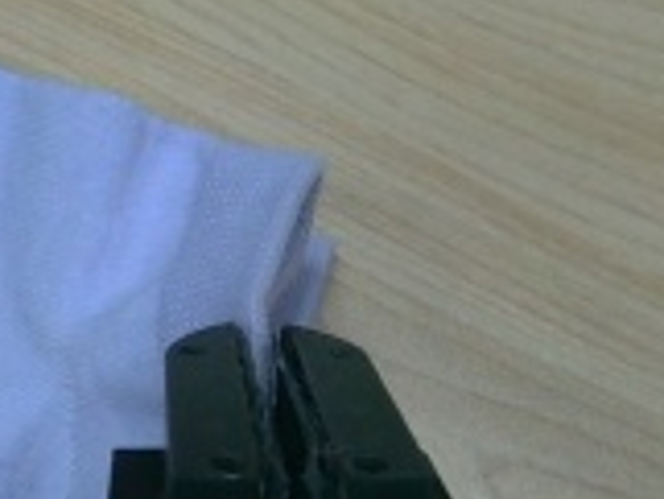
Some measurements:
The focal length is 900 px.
Report the depth value at the surface at <583, 92>. (in cm) A rough figure will do. Format: JSON -> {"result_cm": 18}
Is the surface at <51, 237> less than 20cm from the camera? Format: JSON -> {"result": true}
How far apart, point to point, are the surface at <583, 92> and the surface at <51, 237>? (in cm) A rough figure will do. Format: JSON -> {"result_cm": 10}
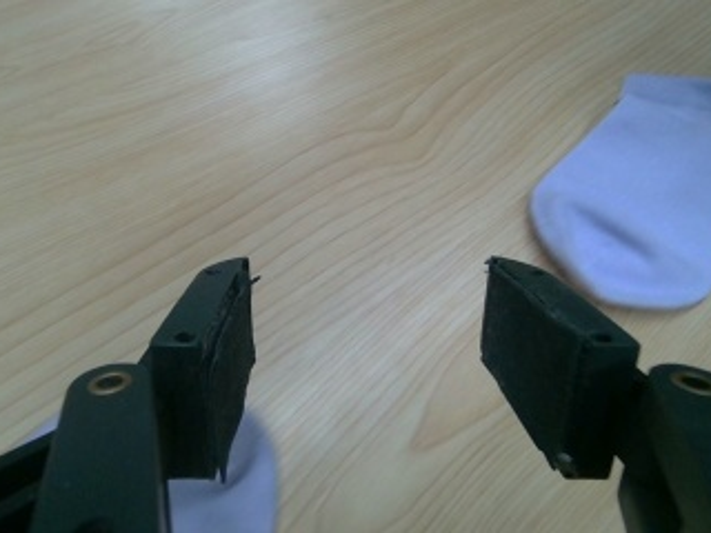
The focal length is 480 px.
Report the depth value at the flat sock at <663, 209>. (in cm) A rough figure will do. Format: JSON -> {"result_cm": 23}
Is the surface at <352, 427> less than 20cm from the camera? Format: JSON -> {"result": true}
How far apart, point to point, are the surface at <634, 187> and the surface at <296, 236>? (in cm) A rough figure will do. Format: JSON -> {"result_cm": 16}
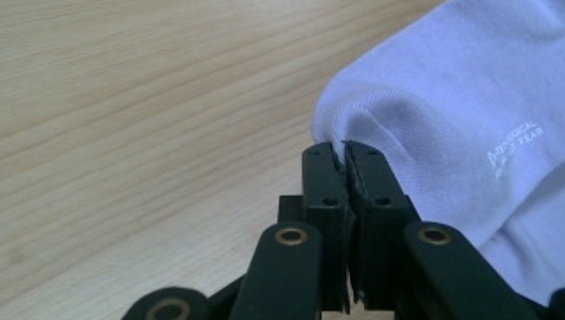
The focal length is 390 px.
Report the depth value at the surface at <246, 187>. (in cm) A rough figure will do. Format: JSON -> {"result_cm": 18}
Is the surface at <79, 72> less than 10cm from the camera? Format: JSON -> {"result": false}
How far apart, point to point, are the surface at <79, 72> and the sock at <491, 118>? (in cm) A rough figure will do. Format: JSON -> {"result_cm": 20}
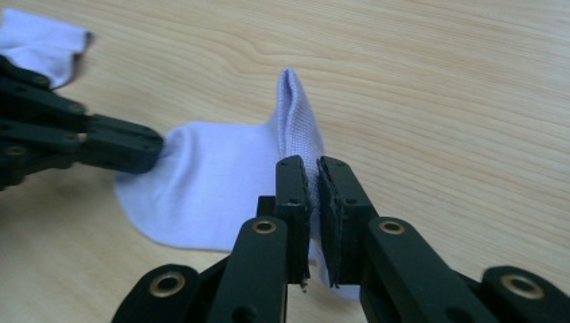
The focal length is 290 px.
Report the depth value at the sock at <217, 176>. (in cm) A rough figure will do. Format: JSON -> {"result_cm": 17}
Is the surface at <416, 224> less than 30cm from the camera? Format: JSON -> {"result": true}
How far apart, point to point, are the surface at <469, 113> and the sock at <217, 176>? (in cm) A rough figure will do. Format: JSON -> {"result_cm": 16}
